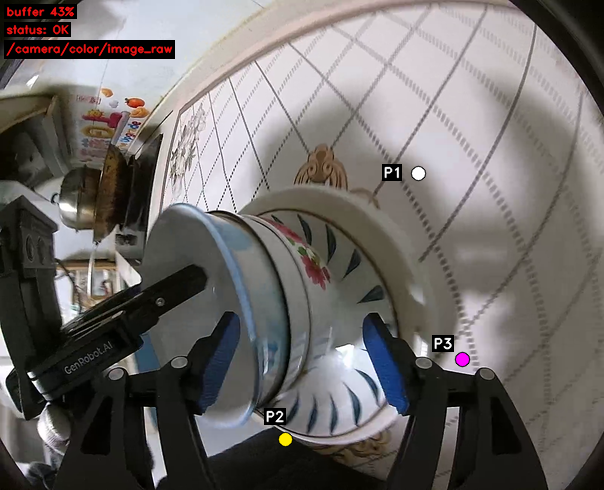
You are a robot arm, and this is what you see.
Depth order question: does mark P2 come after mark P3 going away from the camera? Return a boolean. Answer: True
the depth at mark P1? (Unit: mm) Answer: 141
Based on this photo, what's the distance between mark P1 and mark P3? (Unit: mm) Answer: 135
